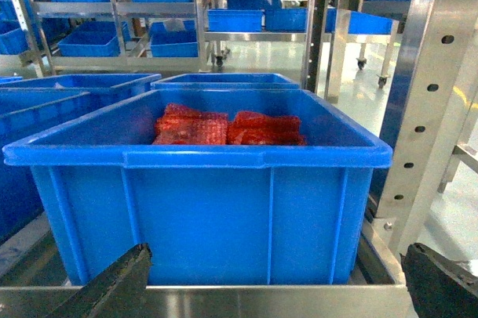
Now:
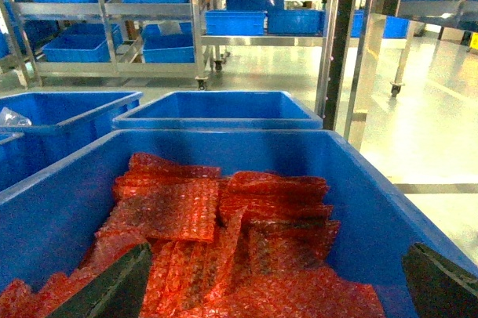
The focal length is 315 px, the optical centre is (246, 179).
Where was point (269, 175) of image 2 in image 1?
[261, 115]
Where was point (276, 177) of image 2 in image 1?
[265, 116]
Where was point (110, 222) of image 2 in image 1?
[158, 140]
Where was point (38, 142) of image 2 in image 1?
[97, 99]
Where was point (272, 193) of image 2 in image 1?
[263, 126]
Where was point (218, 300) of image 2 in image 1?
hidden
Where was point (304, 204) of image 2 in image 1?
[284, 133]
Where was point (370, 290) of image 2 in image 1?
hidden
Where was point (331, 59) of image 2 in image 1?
[311, 44]
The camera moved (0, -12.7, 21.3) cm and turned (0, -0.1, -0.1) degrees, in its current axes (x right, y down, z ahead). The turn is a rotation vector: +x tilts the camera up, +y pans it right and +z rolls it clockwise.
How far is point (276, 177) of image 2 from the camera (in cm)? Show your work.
In image 1: (265, 116)
Lens distortion: small
Without the rotation = (265, 116) rotated by (0, 0.1, 0.1) degrees = (266, 116)
Shift in y = 116 − 177 = -61 px
Pixels from centre = 116 − 179 = -63 px
Depth = (focal length × move down − pixels from centre × move ahead) ÷ shift = (315 × (-12.7) − (-63) × 21.3) ÷ (-61) = (-4000.5 − (-1341.9)) ÷ (-61) = -2658.6 ÷ (-61) = 43.6 cm
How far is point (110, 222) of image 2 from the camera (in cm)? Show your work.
In image 1: (158, 140)
Lens distortion: small
Without the rotation = (158, 140) rotated by (0, 0.1, 0.1) degrees = (159, 140)
Shift in y = 140 − 222 = -82 px
Pixels from centre = 140 − 179 = -39 px
Depth = (focal length × move down − pixels from centre × move ahead) ÷ shift = (315 × (-12.7) − (-39) × 21.3) ÷ (-82) = (-4000.5 − (-830.7)) ÷ (-82) = -3169.8 ÷ (-82) = 38.7 cm
